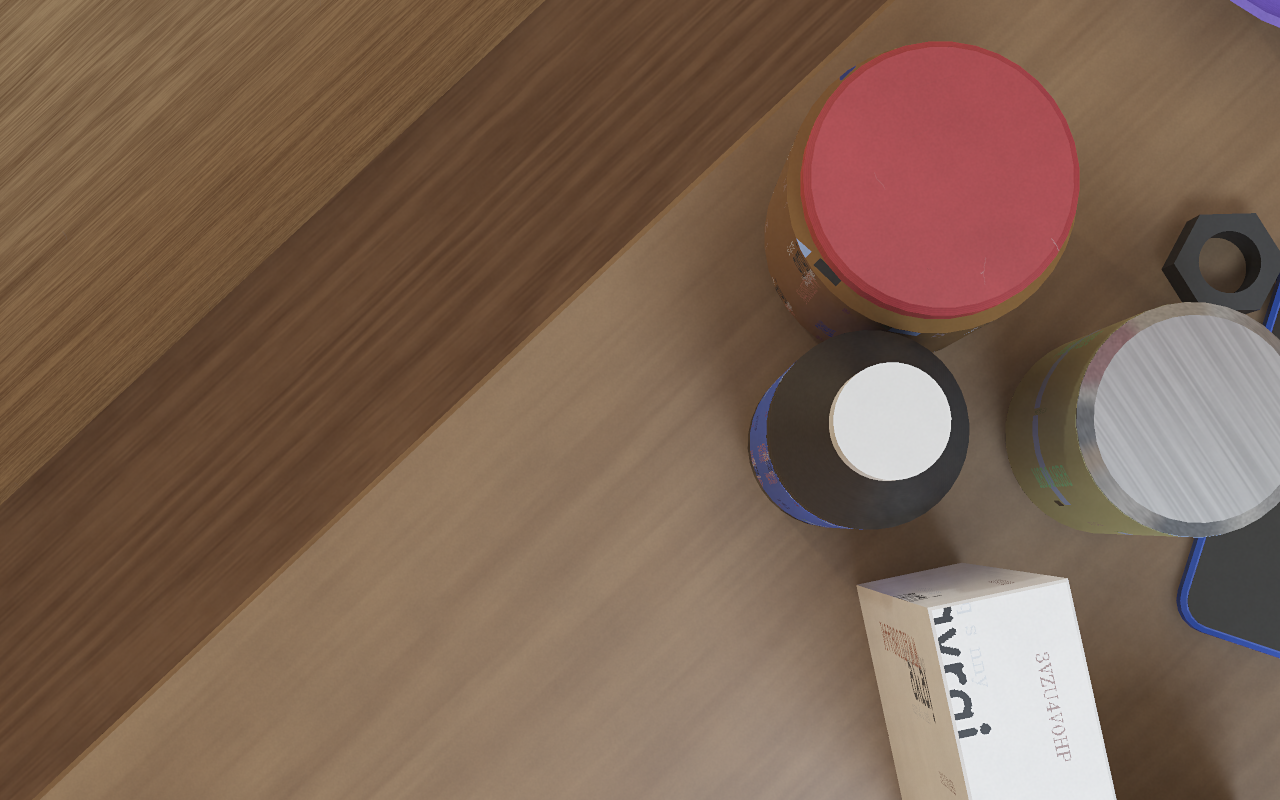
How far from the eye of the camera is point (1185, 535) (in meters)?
0.58

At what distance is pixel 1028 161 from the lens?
57.1cm

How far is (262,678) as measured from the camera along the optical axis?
2.281 feet

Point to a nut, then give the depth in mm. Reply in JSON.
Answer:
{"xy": [1247, 242], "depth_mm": 691}

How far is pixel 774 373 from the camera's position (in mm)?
701

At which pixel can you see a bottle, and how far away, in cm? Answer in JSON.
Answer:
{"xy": [860, 433], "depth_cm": 52.8}

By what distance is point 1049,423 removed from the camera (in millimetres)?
620

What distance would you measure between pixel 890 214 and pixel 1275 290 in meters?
0.19

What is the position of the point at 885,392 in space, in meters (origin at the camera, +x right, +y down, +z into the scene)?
(0.062, -0.002, 0.529)

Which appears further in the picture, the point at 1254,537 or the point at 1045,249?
the point at 1254,537

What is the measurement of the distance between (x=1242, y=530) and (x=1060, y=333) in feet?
0.29

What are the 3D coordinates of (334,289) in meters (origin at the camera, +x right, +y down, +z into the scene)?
(-0.230, -0.083, 1.565)

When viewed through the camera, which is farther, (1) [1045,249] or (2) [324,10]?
(2) [324,10]

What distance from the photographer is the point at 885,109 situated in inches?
22.53

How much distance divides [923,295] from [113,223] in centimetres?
75.0

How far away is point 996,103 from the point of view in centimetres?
57.2

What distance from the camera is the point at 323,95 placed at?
4.355 feet

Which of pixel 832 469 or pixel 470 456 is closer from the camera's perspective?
pixel 832 469

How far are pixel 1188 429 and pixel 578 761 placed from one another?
237 millimetres
